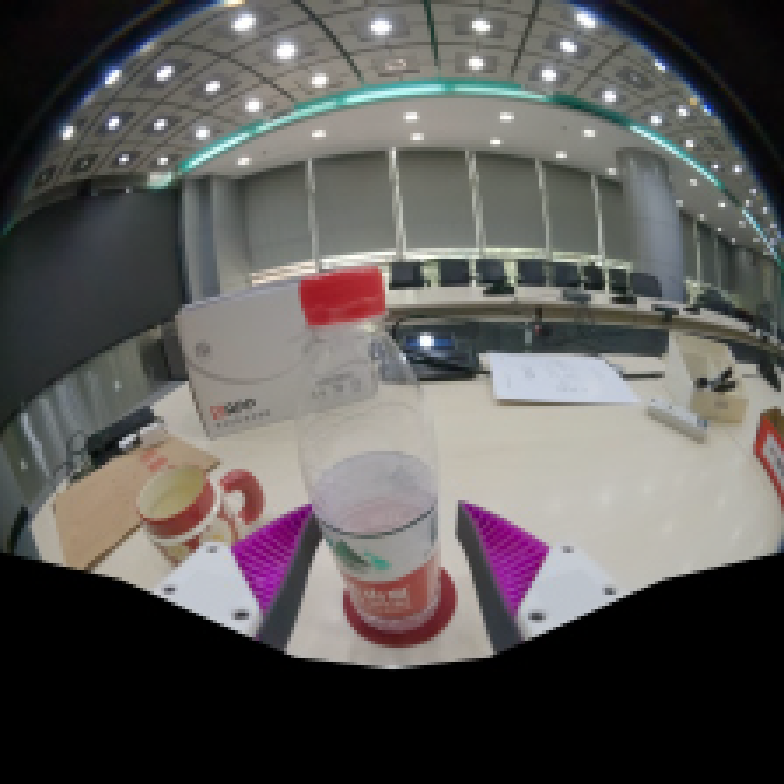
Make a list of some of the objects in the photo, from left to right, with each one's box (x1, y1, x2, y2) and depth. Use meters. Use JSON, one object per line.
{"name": "red and cream mug", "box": [136, 466, 266, 564], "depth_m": 0.177}
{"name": "white cardboard box", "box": [178, 280, 312, 438], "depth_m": 0.429}
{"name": "red round coaster", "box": [343, 567, 458, 648], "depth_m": 0.192}
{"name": "black office chair", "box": [388, 262, 427, 290], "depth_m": 4.493}
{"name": "black office chair", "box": [438, 259, 472, 287], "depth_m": 4.549}
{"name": "black office chair", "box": [476, 259, 508, 284], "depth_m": 4.603}
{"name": "white paper sheet", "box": [490, 354, 640, 406], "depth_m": 0.557}
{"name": "black office chair", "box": [518, 259, 546, 287], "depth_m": 4.476}
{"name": "black office chair", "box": [553, 262, 581, 287], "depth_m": 4.614}
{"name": "black electronic device", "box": [564, 287, 592, 304], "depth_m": 1.613}
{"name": "black office chair", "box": [584, 262, 606, 290], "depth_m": 4.607}
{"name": "black office chair", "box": [609, 270, 630, 294], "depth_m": 4.609}

